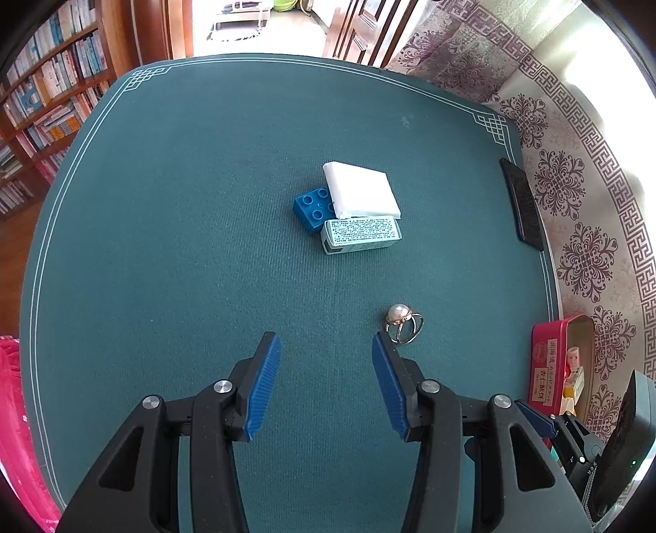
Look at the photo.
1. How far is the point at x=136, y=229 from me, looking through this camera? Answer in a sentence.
The camera is 18.5 cm from the point at x=136, y=229.
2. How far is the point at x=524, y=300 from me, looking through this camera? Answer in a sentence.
The camera is 26.5 cm from the point at x=524, y=300.
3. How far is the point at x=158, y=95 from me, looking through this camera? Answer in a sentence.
The camera is 22.5 cm from the point at x=158, y=95.
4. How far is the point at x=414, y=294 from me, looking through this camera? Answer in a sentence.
The camera is 22.8 cm from the point at x=414, y=294.
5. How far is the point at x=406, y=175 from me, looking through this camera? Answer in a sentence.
The camera is 26.5 cm from the point at x=406, y=175.
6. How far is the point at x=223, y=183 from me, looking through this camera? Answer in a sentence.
The camera is 21.5 cm from the point at x=223, y=183.
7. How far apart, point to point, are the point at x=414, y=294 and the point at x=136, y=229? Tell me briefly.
approx 27.2 cm
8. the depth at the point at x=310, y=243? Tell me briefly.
21.8 cm or so.
